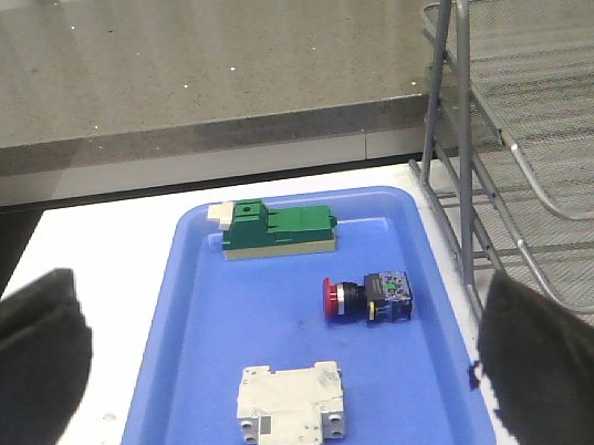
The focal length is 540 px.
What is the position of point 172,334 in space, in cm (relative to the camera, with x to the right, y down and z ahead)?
(-11.0, 9.8, 48.2)

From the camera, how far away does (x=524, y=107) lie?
1.500 ft

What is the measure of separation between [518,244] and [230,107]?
391mm

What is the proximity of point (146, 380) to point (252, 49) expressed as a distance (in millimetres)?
529

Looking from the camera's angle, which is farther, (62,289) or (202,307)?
(202,307)

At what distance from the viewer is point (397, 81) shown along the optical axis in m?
0.66

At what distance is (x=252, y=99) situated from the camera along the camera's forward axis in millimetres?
664

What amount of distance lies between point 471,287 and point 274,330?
180 millimetres

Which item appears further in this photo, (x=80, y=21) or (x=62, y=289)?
(x=80, y=21)

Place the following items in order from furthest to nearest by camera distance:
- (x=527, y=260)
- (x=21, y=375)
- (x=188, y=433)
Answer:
(x=188, y=433) → (x=527, y=260) → (x=21, y=375)

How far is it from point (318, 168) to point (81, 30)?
1.833 ft

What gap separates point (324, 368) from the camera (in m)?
0.41

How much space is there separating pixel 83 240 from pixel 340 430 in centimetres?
38.4

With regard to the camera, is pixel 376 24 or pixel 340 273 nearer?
pixel 340 273

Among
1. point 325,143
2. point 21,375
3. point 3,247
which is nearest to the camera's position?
point 21,375

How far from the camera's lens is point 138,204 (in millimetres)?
675

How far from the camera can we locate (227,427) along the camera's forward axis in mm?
426

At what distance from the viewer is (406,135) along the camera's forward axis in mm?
665

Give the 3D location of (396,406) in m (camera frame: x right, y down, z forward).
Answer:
(0.075, 0.139, 0.424)

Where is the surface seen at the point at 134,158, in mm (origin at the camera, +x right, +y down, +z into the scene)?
(-199, -78, 658)

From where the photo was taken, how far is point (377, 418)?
419mm

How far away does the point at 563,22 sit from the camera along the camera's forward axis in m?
0.58

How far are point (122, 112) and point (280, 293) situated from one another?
1.060 ft
